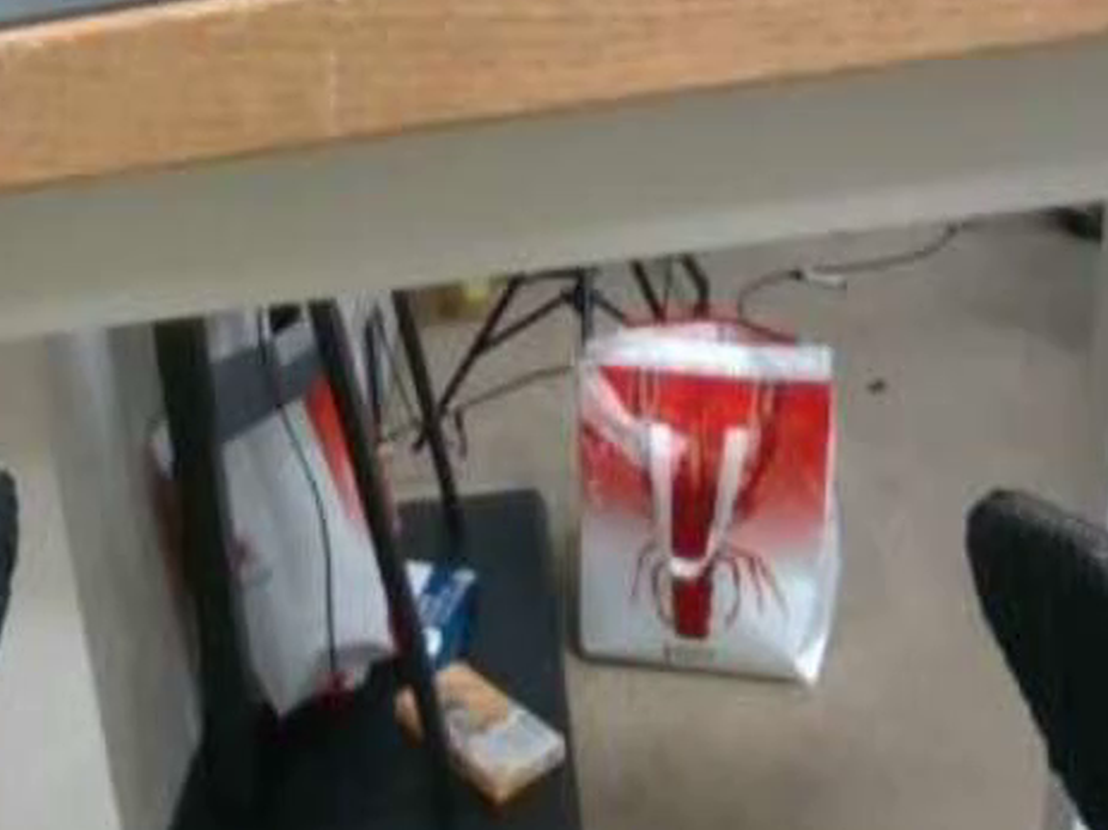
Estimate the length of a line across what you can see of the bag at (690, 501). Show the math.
Physical size ~ 28.6 cm
Edges: (582, 501), (833, 501)
Apparent size = 833 - 582 = 251 px
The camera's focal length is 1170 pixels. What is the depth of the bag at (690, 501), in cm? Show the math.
Distance from the camera = focal length * physical size / apparent size = 1170 * 28.6 / 251 = 133.3 cm
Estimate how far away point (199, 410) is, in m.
1.081
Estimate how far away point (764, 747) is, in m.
1.288
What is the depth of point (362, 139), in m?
0.245
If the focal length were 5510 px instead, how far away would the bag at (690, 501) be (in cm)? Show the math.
Distance from the camera = focal length * physical size / apparent size = 5510 * 28.6 / 251 = 627.8 cm
